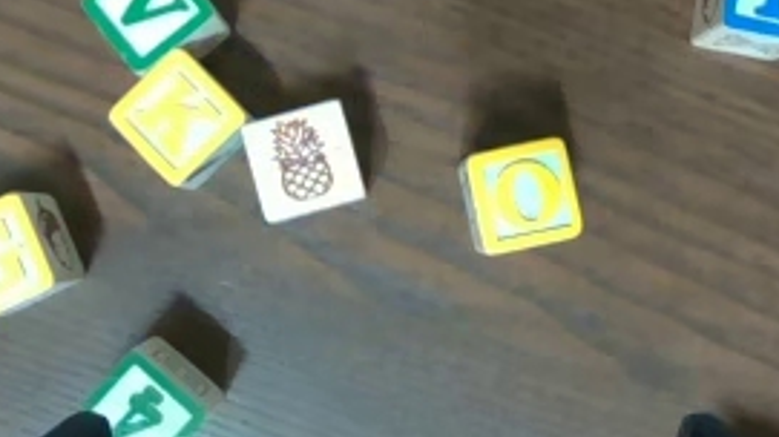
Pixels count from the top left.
<question>Is the yellow-faced cube at (4,248) sitting left or right of the yellow block at (176,119) in the photo?</question>
<answer>Left</answer>
<question>The yellow block at (176,119) wider than 5 cm? Reply YES or NO.</question>
<answer>NO</answer>
<question>Direction in the image for moving the yellow block at (176,119) to the yellow-faced cube at (4,248)? Answer up or down.</question>
<answer>Down</answer>
